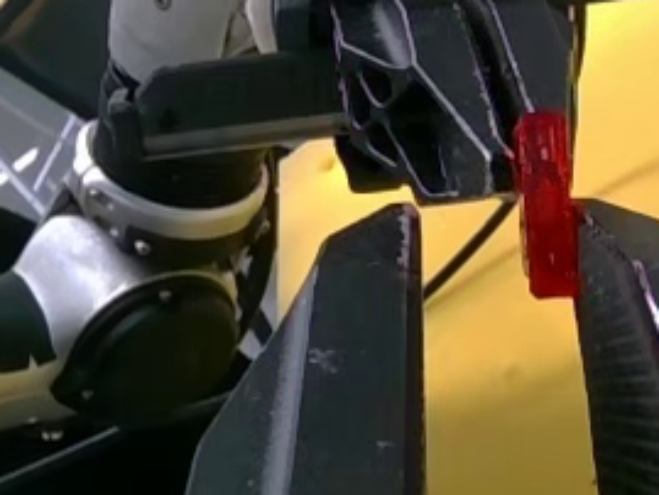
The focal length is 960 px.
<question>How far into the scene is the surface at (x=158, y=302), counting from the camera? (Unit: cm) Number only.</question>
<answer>32.2</answer>
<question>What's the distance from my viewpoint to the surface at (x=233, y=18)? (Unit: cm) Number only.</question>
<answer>26.7</answer>
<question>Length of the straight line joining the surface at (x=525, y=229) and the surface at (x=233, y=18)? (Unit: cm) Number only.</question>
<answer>18.7</answer>
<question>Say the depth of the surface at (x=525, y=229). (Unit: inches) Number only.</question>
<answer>3.8</answer>
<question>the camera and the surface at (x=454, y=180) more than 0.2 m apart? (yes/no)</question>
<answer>No</answer>
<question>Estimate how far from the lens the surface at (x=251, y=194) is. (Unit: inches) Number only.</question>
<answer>12.7</answer>
